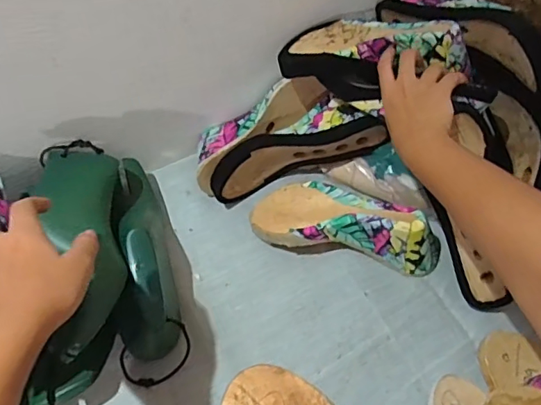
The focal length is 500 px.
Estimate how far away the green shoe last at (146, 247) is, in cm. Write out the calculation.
Endpoints: (137, 161), (142, 361)
Actual span: about 22.2 cm
Span in pixels = sqrt((142 - 137)^2 + (361 - 161)^2) = 200 px
Distance = focal length * actual span / span in pixels = 500 * 22.2 / 200 = 55.5 cm
